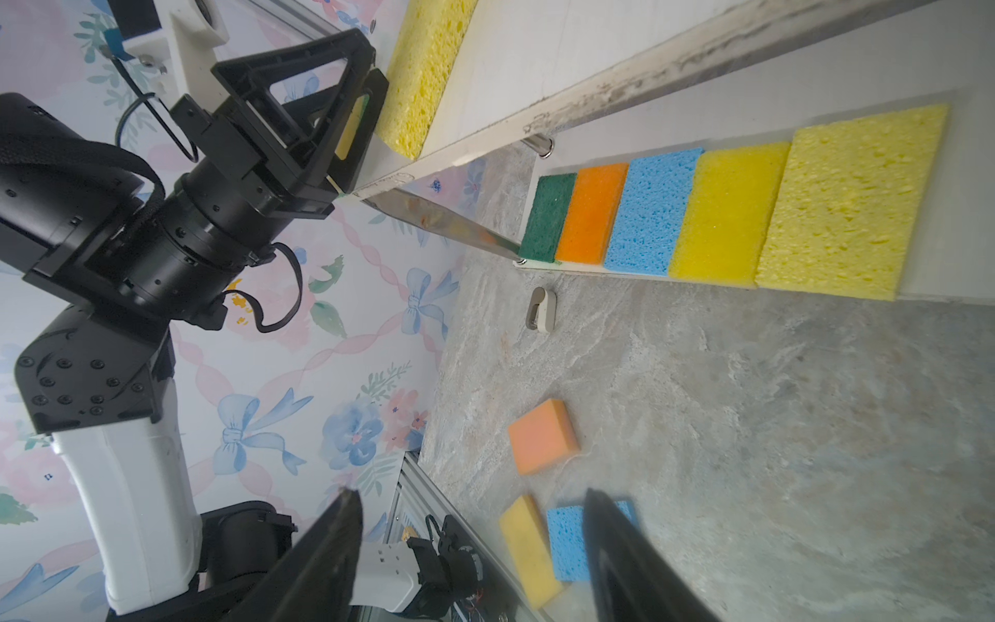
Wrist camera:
(1) Determine whether the gripper fingers lie to the left or right of the pale yellow sponge located at (858,167) in image coordinates.
Solution: left
(2) Determine whether a 4 inches forward translation of the gripper leaves the fingertips short of the point level with the pale yellow sponge located at (858,167).
Solution: Yes
(3) Would a 7.6 inches advance along the gripper axis move the fingertips beyond the level of the blue sponge located at (661,175)?
Solution: No
(4) Consider the pale yellow sponge located at (858,167). Is the blue sponge located at (661,175) to its right or its left in the image?
Solution: left
